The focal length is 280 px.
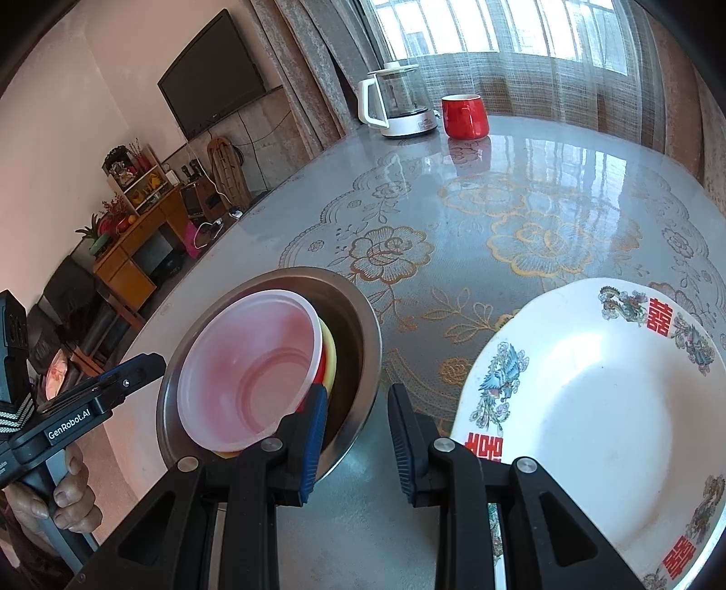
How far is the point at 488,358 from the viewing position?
12.4 centimetres

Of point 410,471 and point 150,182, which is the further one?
point 150,182

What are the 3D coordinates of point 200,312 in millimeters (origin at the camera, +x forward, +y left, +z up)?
(321, 203, 5)

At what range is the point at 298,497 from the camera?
0.06 meters

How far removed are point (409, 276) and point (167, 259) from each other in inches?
125.65

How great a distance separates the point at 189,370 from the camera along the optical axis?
0.577 feet

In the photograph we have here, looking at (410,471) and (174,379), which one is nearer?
(410,471)

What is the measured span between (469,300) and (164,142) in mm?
2894

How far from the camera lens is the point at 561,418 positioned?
11.4 cm

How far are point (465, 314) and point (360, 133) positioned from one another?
667mm

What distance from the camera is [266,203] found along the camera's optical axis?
49.2 cm

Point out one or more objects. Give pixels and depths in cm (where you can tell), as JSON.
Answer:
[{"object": "pale pink plastic bowl", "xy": [254, 368], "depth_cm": 21.6}, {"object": "red mug", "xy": [465, 116], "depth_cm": 38.3}, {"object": "steel basin", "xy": [363, 331], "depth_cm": 15.4}, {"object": "white kettle", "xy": [397, 107], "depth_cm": 47.6}, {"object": "white patterned plate", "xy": [595, 409]}]

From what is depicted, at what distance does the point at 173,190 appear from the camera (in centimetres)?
201.7

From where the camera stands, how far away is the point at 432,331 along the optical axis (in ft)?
0.67

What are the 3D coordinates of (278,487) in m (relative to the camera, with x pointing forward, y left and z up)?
(0.063, 0.021, -0.046)

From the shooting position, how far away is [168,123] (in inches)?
59.67

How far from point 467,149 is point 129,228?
280.4 cm

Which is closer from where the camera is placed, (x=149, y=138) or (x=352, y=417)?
(x=352, y=417)
